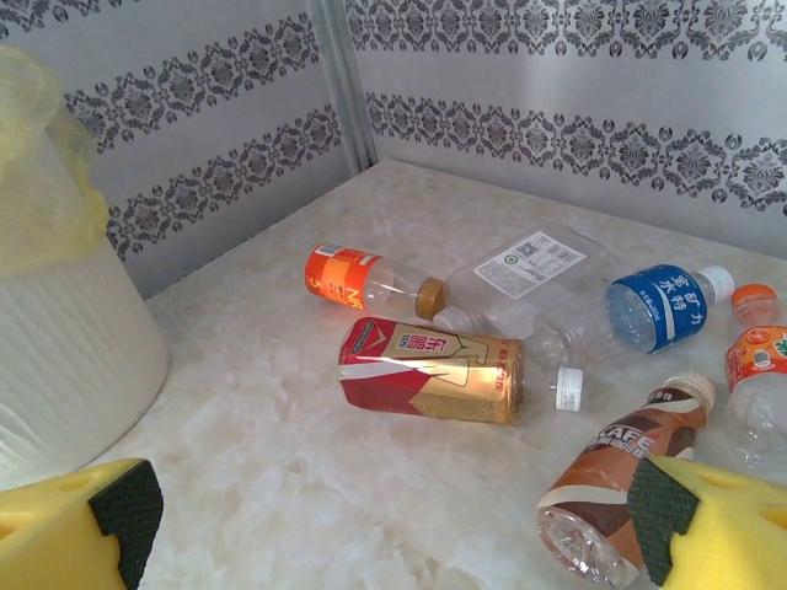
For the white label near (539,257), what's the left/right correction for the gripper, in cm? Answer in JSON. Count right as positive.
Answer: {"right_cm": 13.5}
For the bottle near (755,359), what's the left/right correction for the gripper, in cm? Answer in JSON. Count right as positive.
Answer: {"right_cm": 23.7}
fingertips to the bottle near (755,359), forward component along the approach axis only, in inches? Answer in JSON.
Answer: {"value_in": 7.7}
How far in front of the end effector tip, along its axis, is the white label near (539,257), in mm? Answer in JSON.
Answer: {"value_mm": 348}
